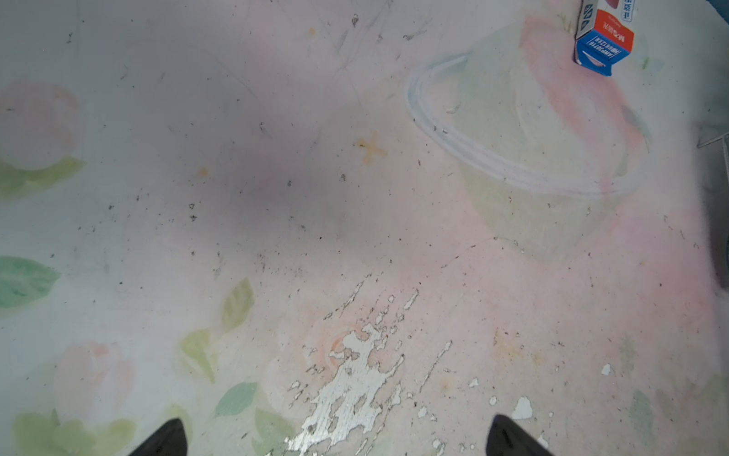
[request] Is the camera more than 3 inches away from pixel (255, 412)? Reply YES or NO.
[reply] YES
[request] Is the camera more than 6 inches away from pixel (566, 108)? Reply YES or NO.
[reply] YES
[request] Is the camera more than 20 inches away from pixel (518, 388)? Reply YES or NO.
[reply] NO
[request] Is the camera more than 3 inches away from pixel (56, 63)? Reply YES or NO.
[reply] YES
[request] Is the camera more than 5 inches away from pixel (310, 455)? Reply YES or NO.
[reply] YES
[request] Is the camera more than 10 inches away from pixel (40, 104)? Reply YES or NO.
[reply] NO
